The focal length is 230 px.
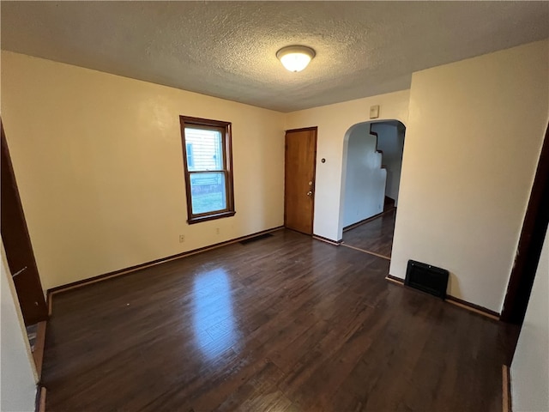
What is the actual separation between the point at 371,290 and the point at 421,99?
7.00ft

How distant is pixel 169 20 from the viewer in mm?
1528

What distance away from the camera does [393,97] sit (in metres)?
3.00

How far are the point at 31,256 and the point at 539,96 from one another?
4411 millimetres

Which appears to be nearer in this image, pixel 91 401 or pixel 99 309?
pixel 91 401

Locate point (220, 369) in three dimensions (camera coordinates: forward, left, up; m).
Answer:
(1.61, 0.39, -1.17)

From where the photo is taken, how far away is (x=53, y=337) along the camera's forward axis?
6.18 ft

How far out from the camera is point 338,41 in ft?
5.85

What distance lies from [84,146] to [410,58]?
343 cm

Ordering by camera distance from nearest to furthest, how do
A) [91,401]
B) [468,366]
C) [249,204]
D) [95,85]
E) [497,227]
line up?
[91,401], [468,366], [497,227], [95,85], [249,204]

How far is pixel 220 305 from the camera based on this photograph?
231cm

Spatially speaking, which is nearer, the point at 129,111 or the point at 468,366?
the point at 468,366

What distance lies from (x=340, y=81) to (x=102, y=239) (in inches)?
134

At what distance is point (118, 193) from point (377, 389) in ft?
10.5

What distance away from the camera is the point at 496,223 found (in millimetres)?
2068

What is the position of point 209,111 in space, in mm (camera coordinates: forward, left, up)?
(3391, 975, 1427)

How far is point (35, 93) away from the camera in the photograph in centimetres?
216

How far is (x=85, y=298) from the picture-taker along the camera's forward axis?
7.93 feet

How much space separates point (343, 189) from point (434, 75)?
76.5 inches

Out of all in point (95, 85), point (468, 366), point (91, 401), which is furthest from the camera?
point (95, 85)

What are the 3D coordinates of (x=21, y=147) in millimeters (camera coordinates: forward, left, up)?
(2158, 2421, 563)

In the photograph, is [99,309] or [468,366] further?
[99,309]

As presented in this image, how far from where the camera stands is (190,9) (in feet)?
4.69
